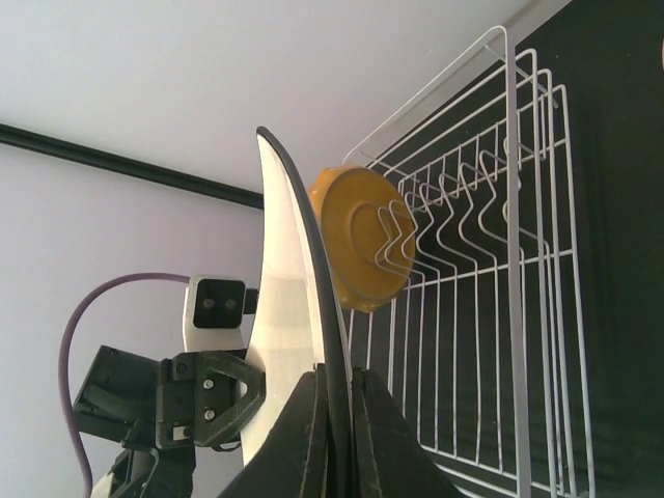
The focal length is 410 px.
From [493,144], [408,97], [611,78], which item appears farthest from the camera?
[408,97]

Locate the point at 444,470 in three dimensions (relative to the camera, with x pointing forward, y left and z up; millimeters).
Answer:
(450, -131, -246)

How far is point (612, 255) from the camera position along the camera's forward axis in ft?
1.102

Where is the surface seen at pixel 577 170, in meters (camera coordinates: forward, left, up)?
(0.382, -0.237, 0.076)

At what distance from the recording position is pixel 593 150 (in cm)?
37.1

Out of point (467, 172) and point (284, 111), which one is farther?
point (284, 111)

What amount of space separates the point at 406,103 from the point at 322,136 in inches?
6.74

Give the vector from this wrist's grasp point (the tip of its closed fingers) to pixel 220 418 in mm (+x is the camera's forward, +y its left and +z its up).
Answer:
(179, 76, -81)

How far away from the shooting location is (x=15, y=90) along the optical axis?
0.675 m

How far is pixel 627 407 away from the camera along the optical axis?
303 mm

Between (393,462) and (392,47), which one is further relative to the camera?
(392,47)

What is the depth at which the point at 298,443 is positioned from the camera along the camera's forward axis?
6.0 cm

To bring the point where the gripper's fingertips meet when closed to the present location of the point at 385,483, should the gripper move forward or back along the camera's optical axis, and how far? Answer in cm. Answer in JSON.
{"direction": "back", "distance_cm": 4.4}

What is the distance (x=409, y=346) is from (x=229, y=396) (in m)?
0.324

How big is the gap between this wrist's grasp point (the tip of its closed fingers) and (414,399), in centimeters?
47.0

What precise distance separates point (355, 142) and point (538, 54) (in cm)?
33.7

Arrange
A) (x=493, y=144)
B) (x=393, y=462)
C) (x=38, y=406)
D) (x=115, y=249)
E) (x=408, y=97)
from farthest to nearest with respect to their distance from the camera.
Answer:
(x=115, y=249)
(x=38, y=406)
(x=408, y=97)
(x=493, y=144)
(x=393, y=462)

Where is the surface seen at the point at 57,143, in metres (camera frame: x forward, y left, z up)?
(0.810, 0.545, 0.215)

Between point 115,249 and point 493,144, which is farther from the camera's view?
point 115,249

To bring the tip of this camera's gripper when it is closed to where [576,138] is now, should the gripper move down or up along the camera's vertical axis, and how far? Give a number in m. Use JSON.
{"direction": "up", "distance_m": 0.142}

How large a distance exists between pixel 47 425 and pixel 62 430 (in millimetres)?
26

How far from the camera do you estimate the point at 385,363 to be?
600 mm

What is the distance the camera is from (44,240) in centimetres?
78.5

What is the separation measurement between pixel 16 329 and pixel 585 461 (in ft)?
2.880

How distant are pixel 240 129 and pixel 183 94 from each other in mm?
114

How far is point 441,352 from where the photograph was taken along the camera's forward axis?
496 millimetres

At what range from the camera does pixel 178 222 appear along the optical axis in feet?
2.971
